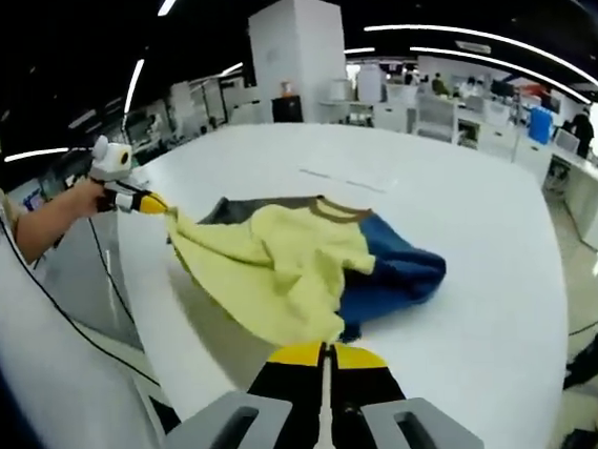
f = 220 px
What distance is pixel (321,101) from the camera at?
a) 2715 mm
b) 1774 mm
a) 2715 mm
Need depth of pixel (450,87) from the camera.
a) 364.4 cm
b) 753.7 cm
a) 364.4 cm
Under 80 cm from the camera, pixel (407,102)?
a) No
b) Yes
a) No
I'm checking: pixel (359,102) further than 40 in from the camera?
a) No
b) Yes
b) Yes
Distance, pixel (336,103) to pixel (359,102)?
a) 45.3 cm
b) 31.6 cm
b) 31.6 cm
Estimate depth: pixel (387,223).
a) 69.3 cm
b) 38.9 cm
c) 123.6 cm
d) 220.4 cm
b) 38.9 cm
